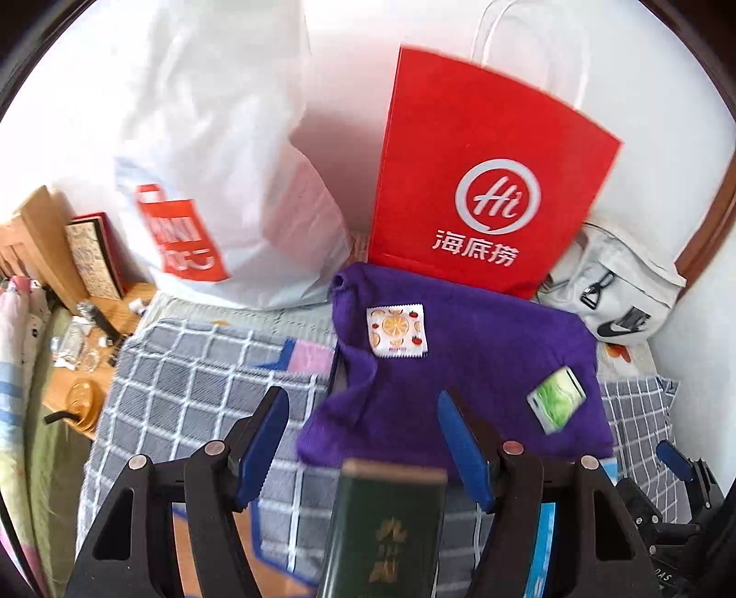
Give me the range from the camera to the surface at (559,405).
0.25m
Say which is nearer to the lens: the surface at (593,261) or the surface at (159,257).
the surface at (159,257)
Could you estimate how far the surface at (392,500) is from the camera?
0.16m
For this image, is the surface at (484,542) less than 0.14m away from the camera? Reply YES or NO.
NO
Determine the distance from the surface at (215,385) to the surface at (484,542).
0.31m
